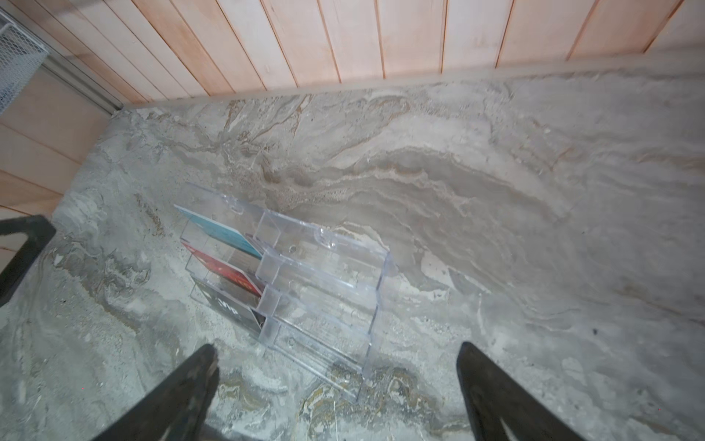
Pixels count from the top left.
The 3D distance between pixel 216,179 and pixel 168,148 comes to 5.8 inches.
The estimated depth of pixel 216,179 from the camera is 14.3 inches.
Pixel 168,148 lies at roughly 16.9 inches from the camera.
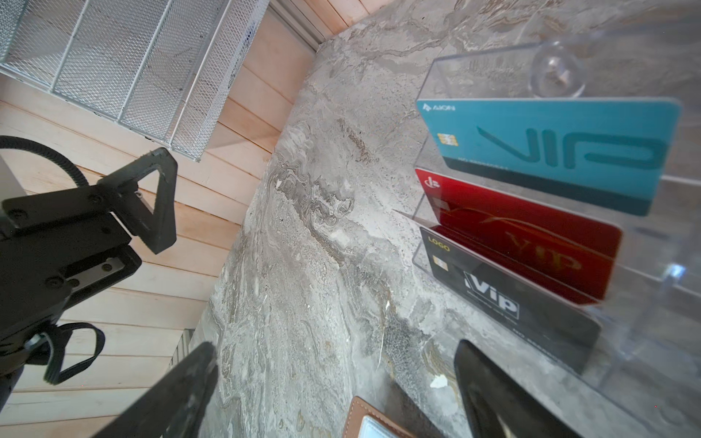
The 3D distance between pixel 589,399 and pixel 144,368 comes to 30.8 inches.
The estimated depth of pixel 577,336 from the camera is 3.9 inches.
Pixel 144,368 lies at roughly 22.9 inches from the camera.
